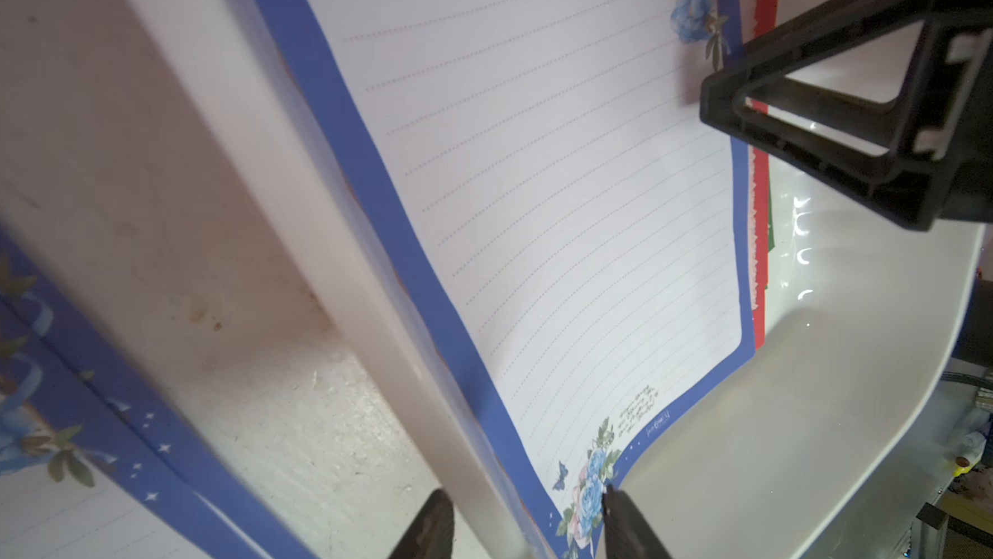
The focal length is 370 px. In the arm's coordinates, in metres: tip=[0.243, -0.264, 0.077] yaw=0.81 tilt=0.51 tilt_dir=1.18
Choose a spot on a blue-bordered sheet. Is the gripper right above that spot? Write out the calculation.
Blue-bordered sheet: pixel (567, 232)
Going straight down, the gripper lands at: (526, 512)
Offset right in the image: about 0.045 m
Offset up in the image: about 0.058 m
Image right, in the arm's axes = (cos(yaw), sin(yaw)) = (cos(0.81), sin(0.81)) = (0.689, 0.724)
Image up, in the arm's axes = (-sin(yaw), cos(yaw)) = (-0.724, 0.689)
Move = offset right * image right + offset up * image up = 0.045 * (0.689, 0.724) + 0.058 * (-0.724, 0.689) = (-0.011, 0.073) m
New position = tip + move = (0.243, -0.264) + (-0.011, 0.073) = (0.232, -0.191) m
Length of the move = sqrt((-0.011)^2 + 0.073^2) = 0.074 m
Lined up (within 0.02 m)? 0.074 >= 0.02, so no
